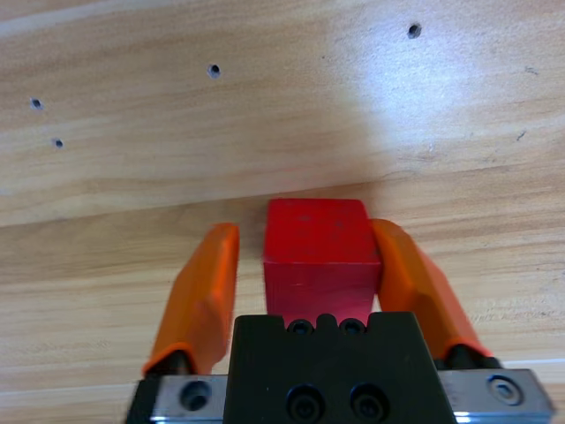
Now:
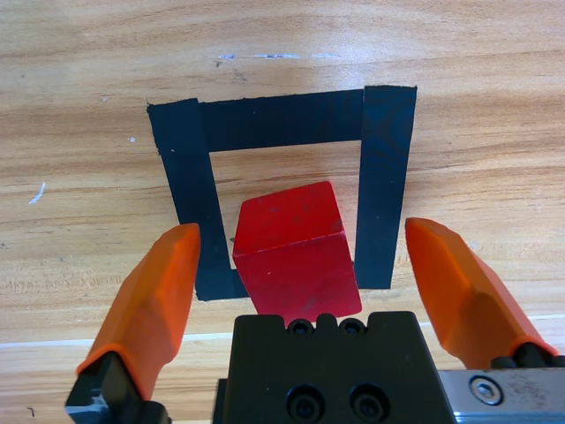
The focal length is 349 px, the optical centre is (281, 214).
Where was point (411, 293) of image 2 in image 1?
out of view
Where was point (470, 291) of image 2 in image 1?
on the gripper
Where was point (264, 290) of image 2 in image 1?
moved
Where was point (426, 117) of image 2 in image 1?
out of view
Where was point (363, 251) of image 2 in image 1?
out of view
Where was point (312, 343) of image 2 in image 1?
on the gripper
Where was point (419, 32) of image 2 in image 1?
out of view
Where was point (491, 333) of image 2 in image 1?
on the gripper
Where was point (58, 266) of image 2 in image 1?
out of view
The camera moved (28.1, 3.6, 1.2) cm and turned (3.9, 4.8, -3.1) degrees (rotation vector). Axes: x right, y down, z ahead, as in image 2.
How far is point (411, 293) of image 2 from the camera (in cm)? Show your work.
Match in image 1: out of view, so can't triangulate
Estimated depth ≈ 18.5 cm
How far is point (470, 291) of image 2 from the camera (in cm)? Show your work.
Match in image 1: it moves with the camera, so can't triangulate
Estimated depth ≈ 9.3 cm
